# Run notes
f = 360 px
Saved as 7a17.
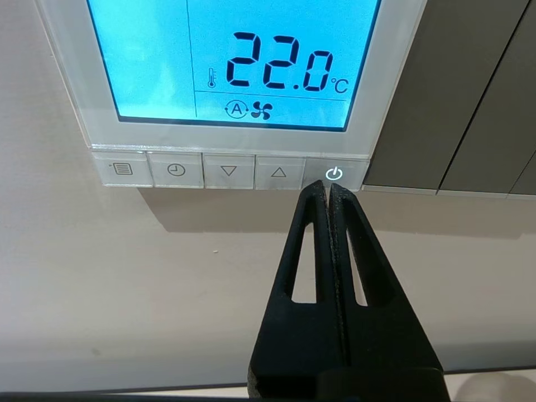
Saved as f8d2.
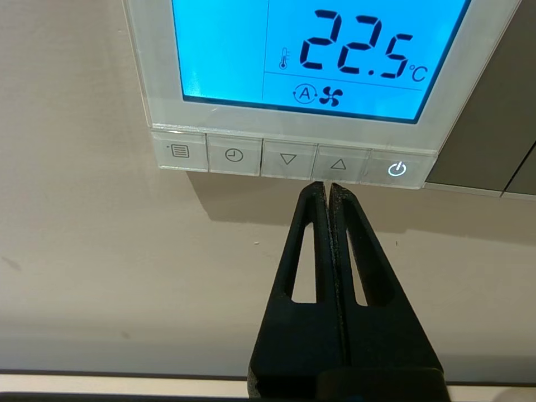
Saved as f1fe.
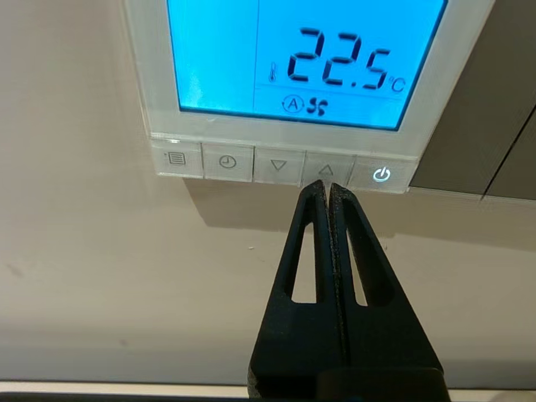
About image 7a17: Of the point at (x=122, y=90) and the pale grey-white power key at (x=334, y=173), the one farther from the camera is the pale grey-white power key at (x=334, y=173).
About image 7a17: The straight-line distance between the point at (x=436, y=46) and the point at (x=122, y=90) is 3 inches.
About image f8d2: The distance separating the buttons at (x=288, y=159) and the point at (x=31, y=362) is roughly 11 inches.
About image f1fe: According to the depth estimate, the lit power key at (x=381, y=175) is 5 inches from the camera.
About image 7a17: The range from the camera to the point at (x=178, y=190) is 6 inches.
